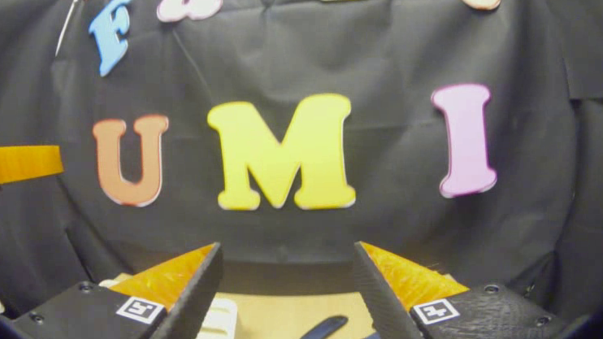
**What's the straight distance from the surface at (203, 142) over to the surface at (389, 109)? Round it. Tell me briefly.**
Close to 48 centimeters.

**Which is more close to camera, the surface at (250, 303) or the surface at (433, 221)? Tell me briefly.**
Pretty sure it's the surface at (433, 221).

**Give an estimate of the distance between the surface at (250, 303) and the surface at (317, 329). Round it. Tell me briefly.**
24 centimeters

